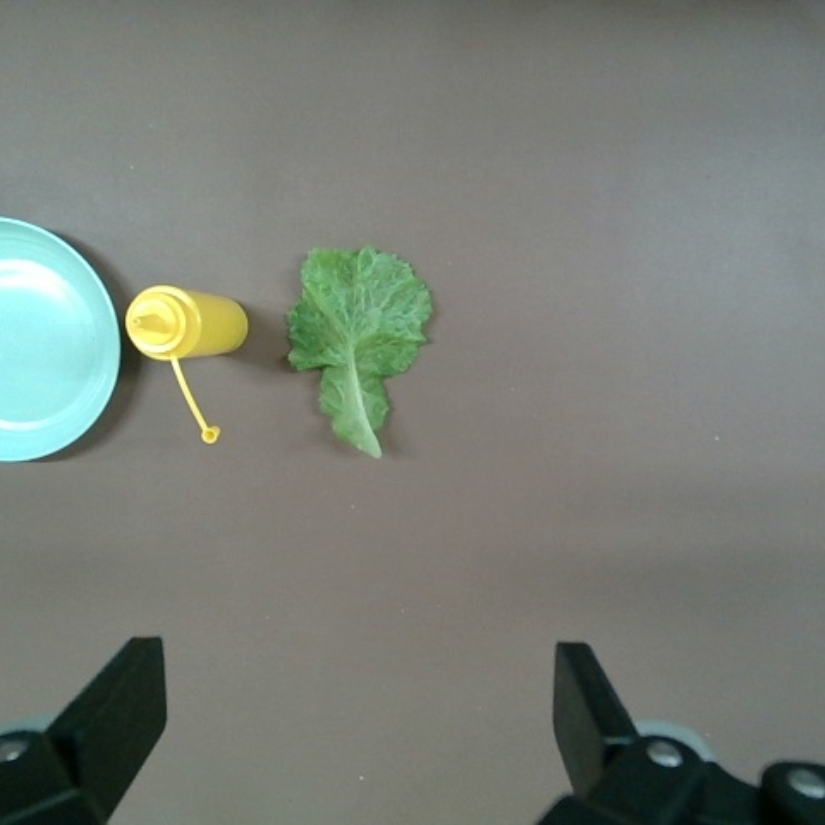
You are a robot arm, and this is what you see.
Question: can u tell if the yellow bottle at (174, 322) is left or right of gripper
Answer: Left.

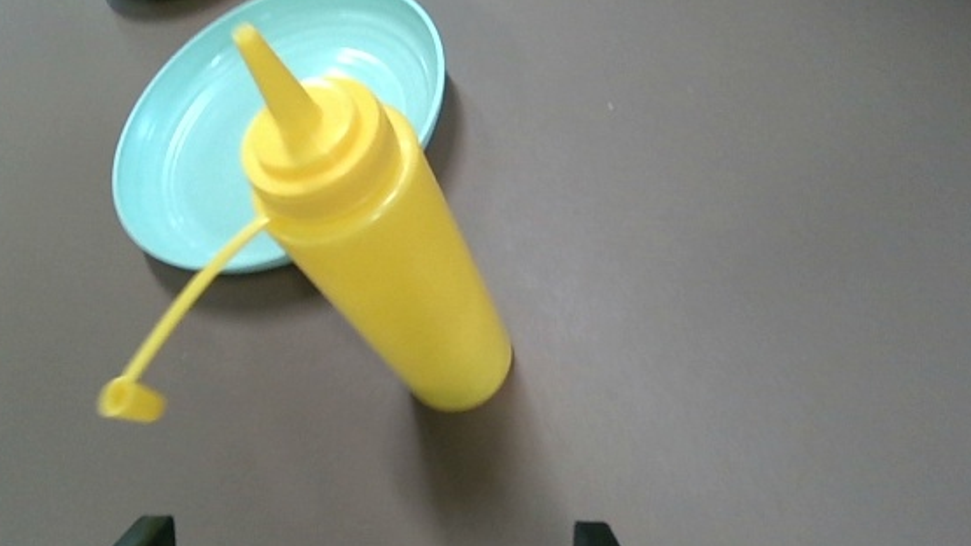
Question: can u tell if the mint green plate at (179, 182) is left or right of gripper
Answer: Left.

